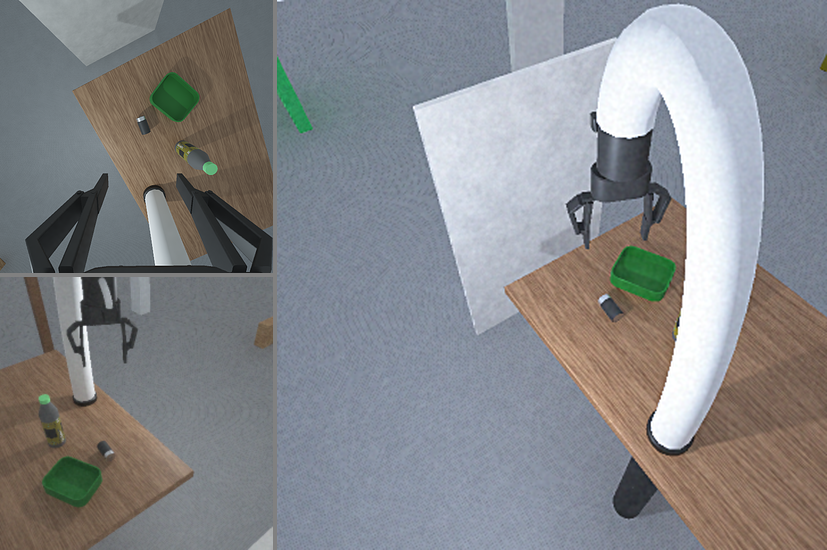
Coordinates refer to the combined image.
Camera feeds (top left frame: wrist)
Q1. what depth is the bottle at (195, 157) at
Use a full sentence.
A1. From the viewpoint of this photo, the bottle at (195, 157) is 13.7 inches away.

Q2. Need to know the nearer one: the battery at (142, 124) or point (218, 179). Use a full sentence.
A2. Of the battery at (142, 124) and point (218, 179), the shallower in depth is the battery at (142, 124).

Q3. Could you estimate how far the tray at (174, 97) is from the camera? Use a full sentence.
A3. The tray at (174, 97) has a depth from the camera of 17.4 inches.

Q4. Checking: how far is point (33, 136) from my camera right now? Tell me briefly.
A4. The depth of point (33, 136) is 42.6 inches.

Q5. What distance separates point (65, 93) from the camera? Tell me briefly.
A5. In camera coordinates, point (65, 93) has a depth of 40.2 inches.

Q6. Give the depth of point (22, 114) relative to the camera. Tell me briefly.
A6. From the lens, point (22, 114) is about 40.9 inches away.

Q7. How far does point (68, 132) sit from the tray at (174, 97)? Use a full sentence.
A7. The Euclidean distance from the tray at (174, 97) to point (68, 132) measures 38.2 inches.

Q8. Along the viewing direction, how far away is point (68, 132)? Tell me briefly.
A8. The camera depth at point (68, 132) is 42.8 inches.

